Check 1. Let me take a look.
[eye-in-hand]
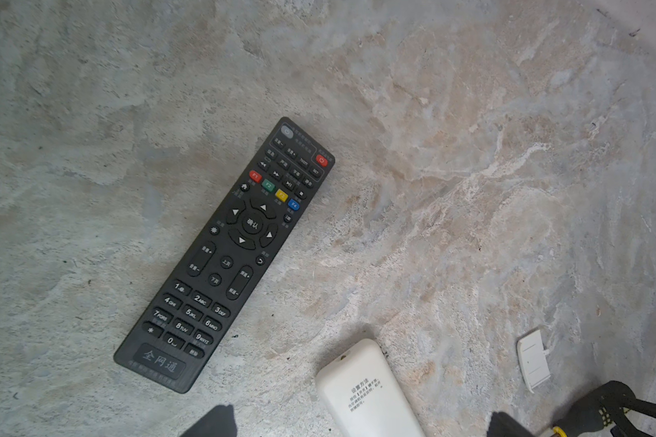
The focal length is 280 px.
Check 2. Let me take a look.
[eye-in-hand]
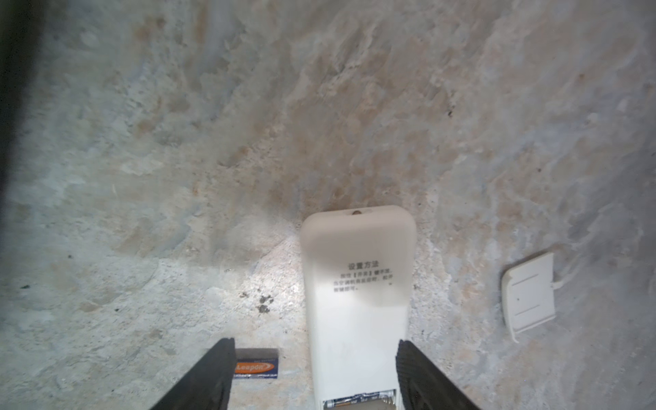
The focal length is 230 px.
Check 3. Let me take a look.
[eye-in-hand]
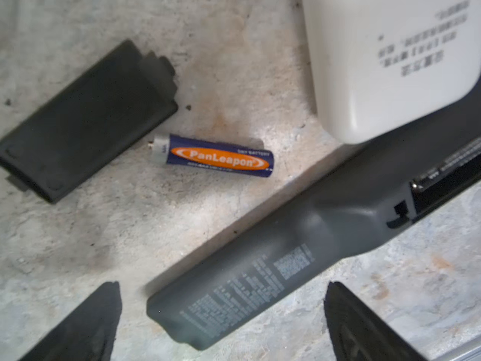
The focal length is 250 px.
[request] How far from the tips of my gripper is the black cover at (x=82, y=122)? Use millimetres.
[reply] 74
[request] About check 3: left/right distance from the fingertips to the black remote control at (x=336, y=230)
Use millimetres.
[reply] 47 right
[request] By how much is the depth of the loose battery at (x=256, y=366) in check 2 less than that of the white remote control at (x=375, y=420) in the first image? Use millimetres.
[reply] 76
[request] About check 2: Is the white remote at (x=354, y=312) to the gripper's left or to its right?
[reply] right
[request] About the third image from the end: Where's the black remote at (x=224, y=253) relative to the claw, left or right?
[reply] left
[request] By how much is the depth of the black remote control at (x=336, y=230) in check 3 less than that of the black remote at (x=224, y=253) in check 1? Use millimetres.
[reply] 73
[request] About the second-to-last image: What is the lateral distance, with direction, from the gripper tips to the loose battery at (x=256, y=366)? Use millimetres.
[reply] 34 left
